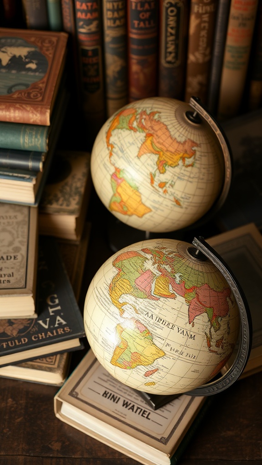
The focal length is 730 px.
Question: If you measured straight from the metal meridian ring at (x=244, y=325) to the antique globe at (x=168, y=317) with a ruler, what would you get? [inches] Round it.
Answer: approx. 3 in

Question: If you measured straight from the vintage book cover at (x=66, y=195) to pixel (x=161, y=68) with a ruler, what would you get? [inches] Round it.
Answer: approx. 8 in

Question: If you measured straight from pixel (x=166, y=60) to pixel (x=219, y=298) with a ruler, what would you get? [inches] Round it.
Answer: approx. 14 in

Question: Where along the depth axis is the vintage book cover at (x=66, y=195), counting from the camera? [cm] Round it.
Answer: approx. 87 cm

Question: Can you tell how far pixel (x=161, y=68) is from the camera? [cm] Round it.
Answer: approx. 90 cm

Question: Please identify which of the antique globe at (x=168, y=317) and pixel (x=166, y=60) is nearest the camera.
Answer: the antique globe at (x=168, y=317)

